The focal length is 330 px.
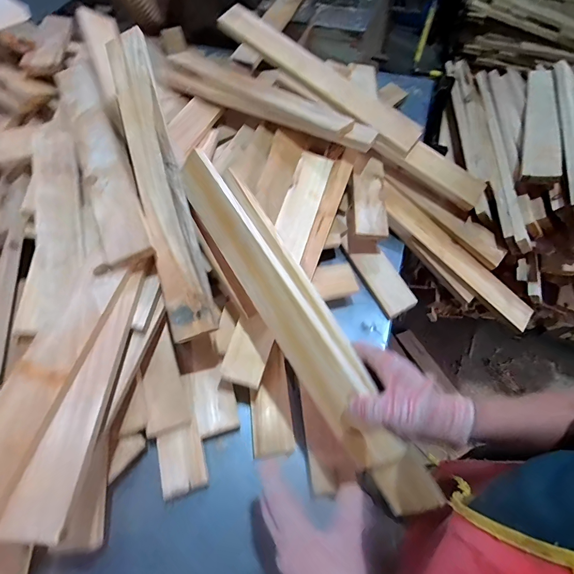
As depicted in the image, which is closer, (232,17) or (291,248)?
(291,248)

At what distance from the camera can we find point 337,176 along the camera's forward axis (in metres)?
0.726

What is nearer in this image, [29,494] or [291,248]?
[29,494]

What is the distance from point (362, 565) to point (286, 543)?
77 mm

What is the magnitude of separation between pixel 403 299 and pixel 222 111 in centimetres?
58.2

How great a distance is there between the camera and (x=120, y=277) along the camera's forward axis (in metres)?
0.505

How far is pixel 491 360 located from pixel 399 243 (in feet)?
3.180

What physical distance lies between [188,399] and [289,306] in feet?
0.874

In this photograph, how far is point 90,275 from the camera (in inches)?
19.73

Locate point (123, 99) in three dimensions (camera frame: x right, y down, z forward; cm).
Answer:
(-28.7, -33.0, 58.7)

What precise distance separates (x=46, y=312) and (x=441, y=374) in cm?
137.4

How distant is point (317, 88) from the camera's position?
74.1cm

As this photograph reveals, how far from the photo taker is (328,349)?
1.396 ft

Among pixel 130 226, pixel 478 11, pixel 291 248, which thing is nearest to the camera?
pixel 130 226

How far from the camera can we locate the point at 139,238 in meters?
0.517

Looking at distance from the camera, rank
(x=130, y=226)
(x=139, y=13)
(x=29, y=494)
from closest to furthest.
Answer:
(x=29, y=494) → (x=130, y=226) → (x=139, y=13)

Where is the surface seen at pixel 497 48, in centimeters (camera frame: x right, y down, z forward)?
(102.8, -116.7, 163.6)

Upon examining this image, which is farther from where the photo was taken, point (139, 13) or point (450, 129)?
point (139, 13)

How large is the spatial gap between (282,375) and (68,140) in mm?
599

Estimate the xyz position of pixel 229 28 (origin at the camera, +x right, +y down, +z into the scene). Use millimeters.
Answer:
(-132, -597, 772)

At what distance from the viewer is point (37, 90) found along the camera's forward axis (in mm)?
672

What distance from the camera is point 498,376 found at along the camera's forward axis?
139.4 cm

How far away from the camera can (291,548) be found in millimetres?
343
